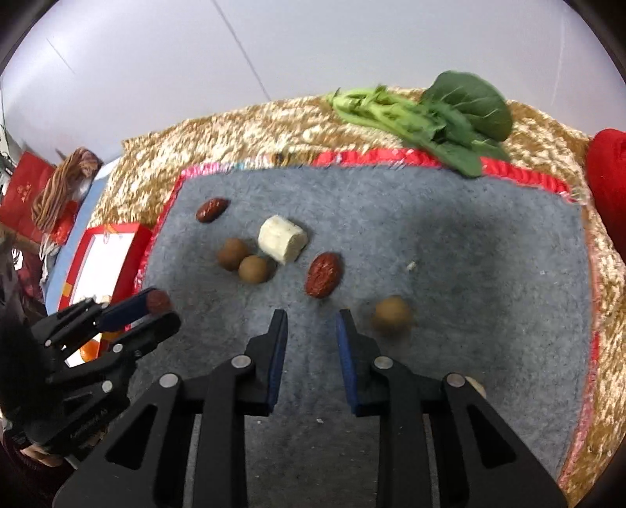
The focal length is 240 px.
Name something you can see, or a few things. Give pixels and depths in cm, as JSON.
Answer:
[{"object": "brown longan", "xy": [392, 315], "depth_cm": 11.5}]

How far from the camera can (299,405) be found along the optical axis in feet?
0.389

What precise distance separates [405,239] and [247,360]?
107 mm

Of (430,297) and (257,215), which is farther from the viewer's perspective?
(257,215)

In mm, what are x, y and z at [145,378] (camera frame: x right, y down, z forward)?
(-139, 100, 149)

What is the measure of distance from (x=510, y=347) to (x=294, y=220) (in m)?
0.161

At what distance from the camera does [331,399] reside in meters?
0.117

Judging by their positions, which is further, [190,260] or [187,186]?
[187,186]

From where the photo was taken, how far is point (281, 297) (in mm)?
150

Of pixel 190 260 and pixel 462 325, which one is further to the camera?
pixel 190 260

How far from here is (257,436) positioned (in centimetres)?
11.3

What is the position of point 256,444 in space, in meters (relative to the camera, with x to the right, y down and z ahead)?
(-0.033, 0.112, 0.111)

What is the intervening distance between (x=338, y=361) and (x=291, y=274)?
0.061 meters

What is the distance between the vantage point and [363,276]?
0.452ft

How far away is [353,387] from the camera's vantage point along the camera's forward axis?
0.065 metres

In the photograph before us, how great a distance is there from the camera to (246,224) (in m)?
0.178

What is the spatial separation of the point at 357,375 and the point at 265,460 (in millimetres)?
101

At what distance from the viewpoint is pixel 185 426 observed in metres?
0.055
